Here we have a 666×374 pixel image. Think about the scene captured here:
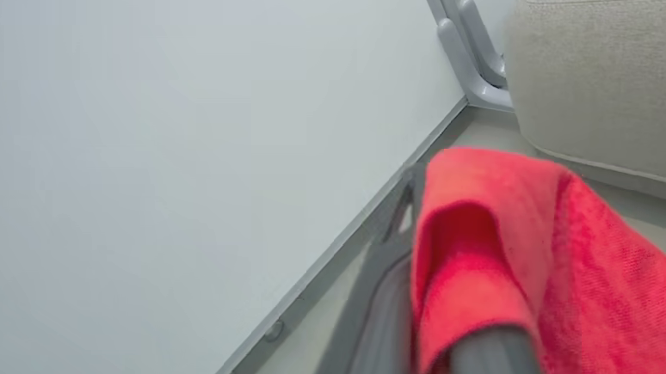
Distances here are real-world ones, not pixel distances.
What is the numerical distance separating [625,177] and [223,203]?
559 millimetres

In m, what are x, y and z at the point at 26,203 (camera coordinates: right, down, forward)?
(-0.334, 0.018, 0.519)

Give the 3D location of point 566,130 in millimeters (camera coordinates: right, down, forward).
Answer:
(309, -77, 508)

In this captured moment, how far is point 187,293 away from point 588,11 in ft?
2.061

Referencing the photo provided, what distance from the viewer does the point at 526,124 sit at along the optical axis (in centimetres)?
57.3

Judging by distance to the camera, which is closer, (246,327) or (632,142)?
(632,142)

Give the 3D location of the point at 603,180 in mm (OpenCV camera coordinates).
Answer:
(384, -10, 534)

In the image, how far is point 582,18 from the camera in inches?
15.87

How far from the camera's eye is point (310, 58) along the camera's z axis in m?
0.644

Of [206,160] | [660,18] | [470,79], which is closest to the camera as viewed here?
[660,18]

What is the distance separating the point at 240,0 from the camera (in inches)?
22.67

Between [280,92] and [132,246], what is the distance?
11.13 inches

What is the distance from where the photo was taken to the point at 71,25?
19.58 inches

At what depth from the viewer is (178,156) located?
0.587 metres

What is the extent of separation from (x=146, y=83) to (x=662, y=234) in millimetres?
704

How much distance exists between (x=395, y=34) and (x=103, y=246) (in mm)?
529

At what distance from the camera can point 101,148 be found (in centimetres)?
54.2

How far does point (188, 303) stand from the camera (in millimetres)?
642

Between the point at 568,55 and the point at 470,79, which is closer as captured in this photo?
the point at 568,55

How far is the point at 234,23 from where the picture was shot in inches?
22.83

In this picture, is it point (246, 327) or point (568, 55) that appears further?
point (246, 327)

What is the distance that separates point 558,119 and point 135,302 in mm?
611

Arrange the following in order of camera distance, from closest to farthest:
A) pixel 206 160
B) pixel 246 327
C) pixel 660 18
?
pixel 660 18 < pixel 206 160 < pixel 246 327
